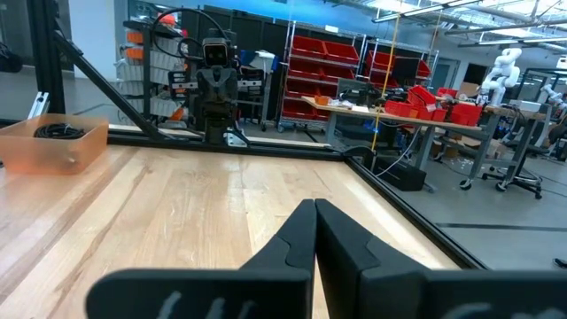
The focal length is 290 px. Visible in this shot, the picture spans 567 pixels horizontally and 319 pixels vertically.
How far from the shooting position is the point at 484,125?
9.912ft

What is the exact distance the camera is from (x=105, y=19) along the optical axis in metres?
4.15

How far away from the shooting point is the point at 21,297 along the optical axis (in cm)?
26.3

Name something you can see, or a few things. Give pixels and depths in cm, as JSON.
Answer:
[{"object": "bin", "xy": [51, 144], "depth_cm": 47.3}]

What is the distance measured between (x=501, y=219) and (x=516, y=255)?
2.164 ft

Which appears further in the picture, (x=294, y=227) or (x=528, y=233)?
(x=528, y=233)

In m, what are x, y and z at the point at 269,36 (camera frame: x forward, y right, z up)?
(4.189, -0.219, 1.815)

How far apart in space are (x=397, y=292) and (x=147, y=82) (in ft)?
8.97

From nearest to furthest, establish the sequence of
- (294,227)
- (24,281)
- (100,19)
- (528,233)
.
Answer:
(294,227) < (24,281) < (528,233) < (100,19)

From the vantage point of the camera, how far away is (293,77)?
4.26 meters

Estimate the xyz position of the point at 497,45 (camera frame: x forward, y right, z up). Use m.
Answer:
(5.304, 3.970, 2.149)

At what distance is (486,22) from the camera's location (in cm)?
517.0

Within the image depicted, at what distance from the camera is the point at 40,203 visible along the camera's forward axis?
16.01 inches

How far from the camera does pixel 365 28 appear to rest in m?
5.02

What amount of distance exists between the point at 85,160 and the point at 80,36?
475.9 centimetres

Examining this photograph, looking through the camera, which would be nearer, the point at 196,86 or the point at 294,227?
the point at 294,227

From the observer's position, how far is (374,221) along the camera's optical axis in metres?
0.50

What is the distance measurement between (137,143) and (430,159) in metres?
4.29
